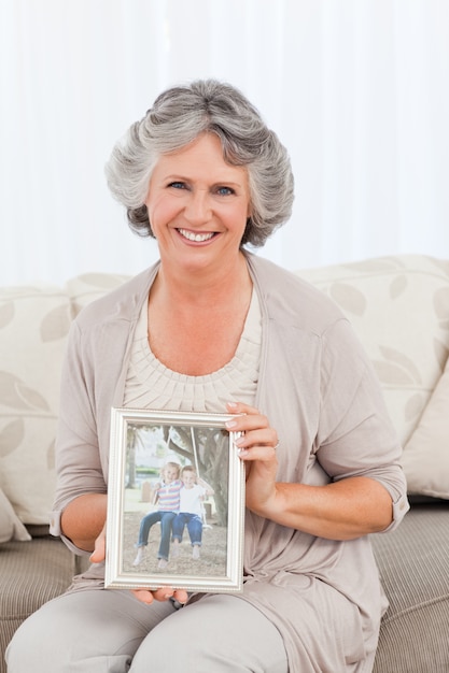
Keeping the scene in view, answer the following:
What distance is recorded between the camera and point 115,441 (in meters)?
1.45

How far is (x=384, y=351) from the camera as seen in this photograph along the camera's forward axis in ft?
7.64

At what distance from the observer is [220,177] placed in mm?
1574

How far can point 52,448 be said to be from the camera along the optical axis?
222 cm

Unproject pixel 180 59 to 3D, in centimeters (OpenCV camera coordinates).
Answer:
(-14, -87, 304)

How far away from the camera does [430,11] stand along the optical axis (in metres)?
3.12

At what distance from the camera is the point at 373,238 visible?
3119 millimetres

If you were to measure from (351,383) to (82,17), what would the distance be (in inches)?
73.2

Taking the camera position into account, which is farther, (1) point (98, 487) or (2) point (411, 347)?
(2) point (411, 347)

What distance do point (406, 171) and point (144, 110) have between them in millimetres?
865

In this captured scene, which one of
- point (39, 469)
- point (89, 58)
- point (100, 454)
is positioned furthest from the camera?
point (89, 58)

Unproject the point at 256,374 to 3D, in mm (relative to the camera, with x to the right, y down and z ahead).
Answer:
(55, 65, 1650)

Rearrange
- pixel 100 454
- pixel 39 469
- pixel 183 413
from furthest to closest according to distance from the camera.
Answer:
1. pixel 39 469
2. pixel 100 454
3. pixel 183 413

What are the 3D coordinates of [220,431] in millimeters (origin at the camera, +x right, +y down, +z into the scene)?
(-6, 142, 1447)

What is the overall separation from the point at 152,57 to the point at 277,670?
2.15 m

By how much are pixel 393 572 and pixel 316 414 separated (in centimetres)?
41

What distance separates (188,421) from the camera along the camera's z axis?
1.44m

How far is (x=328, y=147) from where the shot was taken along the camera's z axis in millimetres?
3115

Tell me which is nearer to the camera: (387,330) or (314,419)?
(314,419)

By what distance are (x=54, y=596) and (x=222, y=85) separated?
96 centimetres

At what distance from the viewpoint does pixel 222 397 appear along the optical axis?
1.62m

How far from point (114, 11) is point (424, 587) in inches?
81.2
